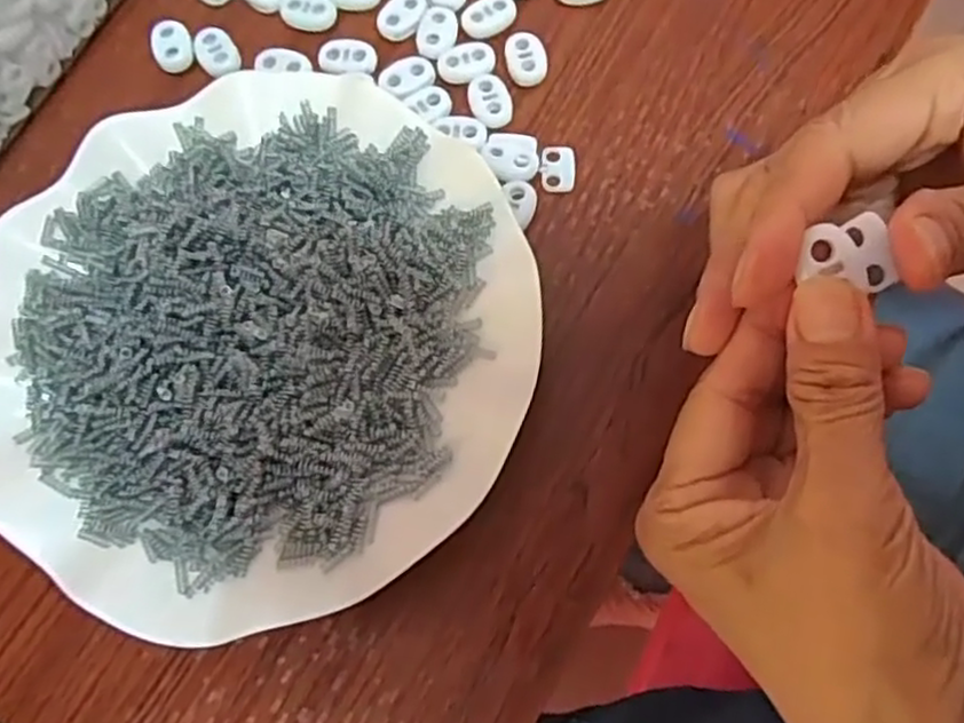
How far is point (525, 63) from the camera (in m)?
0.304
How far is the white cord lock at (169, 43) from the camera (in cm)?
31.4
